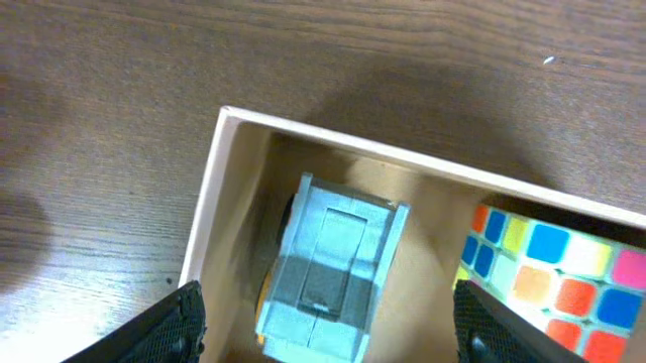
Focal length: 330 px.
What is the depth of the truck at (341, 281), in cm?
13.6
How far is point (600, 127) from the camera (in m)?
0.19
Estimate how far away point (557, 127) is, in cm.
19.3
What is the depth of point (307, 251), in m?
0.14
